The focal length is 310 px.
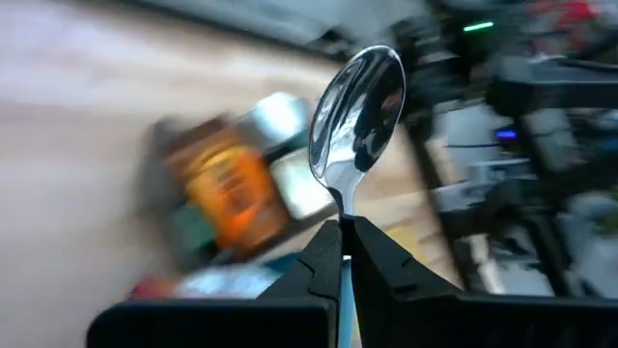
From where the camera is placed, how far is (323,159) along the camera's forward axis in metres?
0.11

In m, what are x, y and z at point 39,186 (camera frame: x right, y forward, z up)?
(-0.217, 0.246, -0.007)

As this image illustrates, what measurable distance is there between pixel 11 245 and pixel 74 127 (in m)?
0.11

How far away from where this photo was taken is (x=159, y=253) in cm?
28.7

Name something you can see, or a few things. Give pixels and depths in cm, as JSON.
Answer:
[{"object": "silver spoon", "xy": [357, 101], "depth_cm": 11.1}]

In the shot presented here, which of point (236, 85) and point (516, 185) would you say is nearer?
point (236, 85)

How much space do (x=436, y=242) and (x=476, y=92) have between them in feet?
1.04

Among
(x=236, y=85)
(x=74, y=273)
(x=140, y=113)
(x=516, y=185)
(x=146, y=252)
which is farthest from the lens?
(x=516, y=185)

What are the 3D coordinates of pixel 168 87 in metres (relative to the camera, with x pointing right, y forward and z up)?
(-0.160, 0.347, 0.100)

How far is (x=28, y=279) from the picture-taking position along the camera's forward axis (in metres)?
0.23

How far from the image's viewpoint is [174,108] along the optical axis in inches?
13.51

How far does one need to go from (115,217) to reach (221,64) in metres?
0.23

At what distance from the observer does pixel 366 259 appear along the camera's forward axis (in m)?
0.08

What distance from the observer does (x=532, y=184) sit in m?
0.53

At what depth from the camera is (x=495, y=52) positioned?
36.8 centimetres

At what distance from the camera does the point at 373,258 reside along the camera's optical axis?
7.5 centimetres

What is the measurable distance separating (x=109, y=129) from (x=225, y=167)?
0.12 meters
